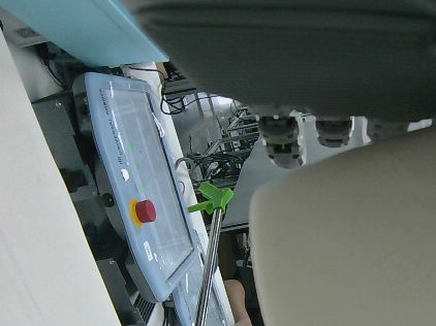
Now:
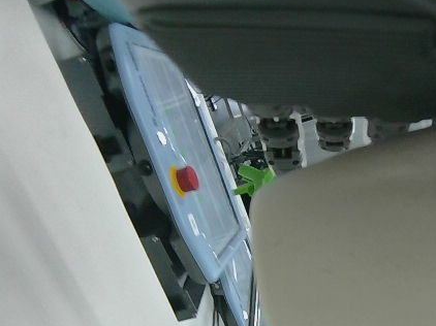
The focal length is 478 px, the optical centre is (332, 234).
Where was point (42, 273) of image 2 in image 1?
out of view
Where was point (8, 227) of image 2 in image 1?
out of view
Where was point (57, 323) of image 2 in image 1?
out of view
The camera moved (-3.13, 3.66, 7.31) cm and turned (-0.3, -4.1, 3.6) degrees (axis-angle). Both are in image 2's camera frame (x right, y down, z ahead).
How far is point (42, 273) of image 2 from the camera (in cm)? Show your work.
Same point in image 1: out of view, so can't triangulate
Depth by eye ~ 29.9 cm
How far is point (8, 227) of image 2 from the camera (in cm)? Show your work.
Same point in image 1: out of view, so can't triangulate
Depth by eye ~ 28.2 cm
